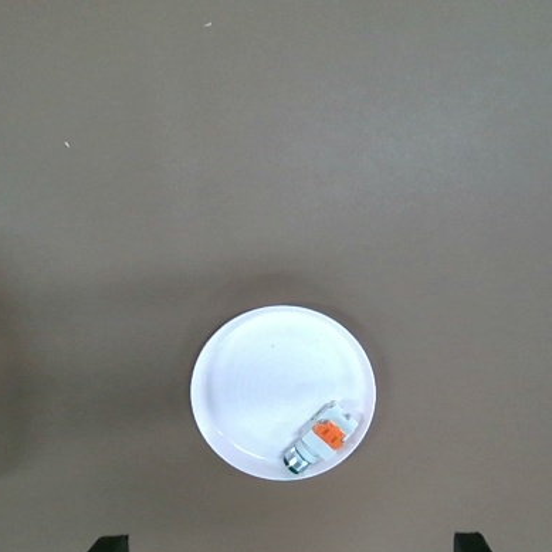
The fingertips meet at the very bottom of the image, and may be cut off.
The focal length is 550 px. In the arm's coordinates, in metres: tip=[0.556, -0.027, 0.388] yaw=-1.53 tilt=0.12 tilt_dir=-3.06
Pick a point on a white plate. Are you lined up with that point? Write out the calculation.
White plate: at (283, 361)
Spot straight below the gripper: (311, 312)
Gap right in the picture ≈ -0.029 m
Gap up in the picture ≈ -0.051 m
Picture right, in the arm's axes = (cos(yaw), sin(yaw)) = (cos(-1.53), sin(-1.53)) = (0.041, -0.999)
Picture up, in the arm's axes = (-sin(yaw), cos(yaw)) = (0.999, 0.041)
Move = gap right · picture right + gap up · picture up = -0.029 · (0.041, -0.999) + (-0.051) · (0.999, 0.041) = (-0.052, 0.027) m
Goal = tip + move = (0.556, -0.027) + (-0.052, 0.027) = (0.504, 0.000) m
Distance to move = √((-0.052)² + 0.027²) = 0.059 m
Lined up (within 0.02 m)? 0.059 ≥ 0.02, so no
